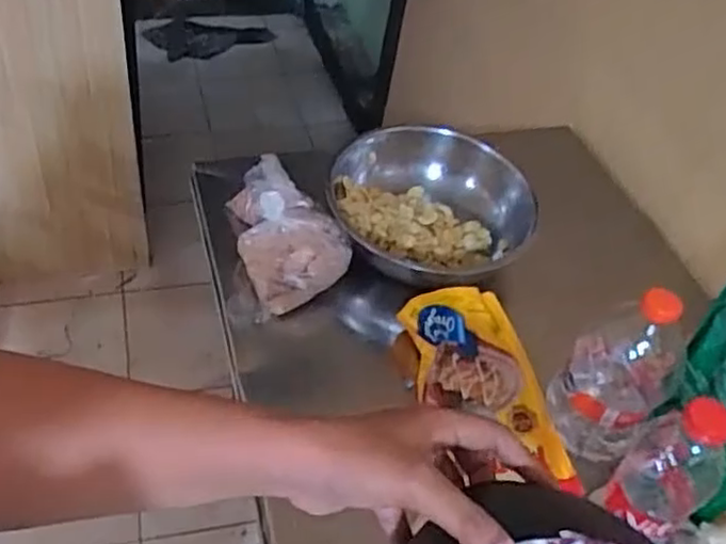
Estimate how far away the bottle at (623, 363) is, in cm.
70.0
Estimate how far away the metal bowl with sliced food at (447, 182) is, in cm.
93.2
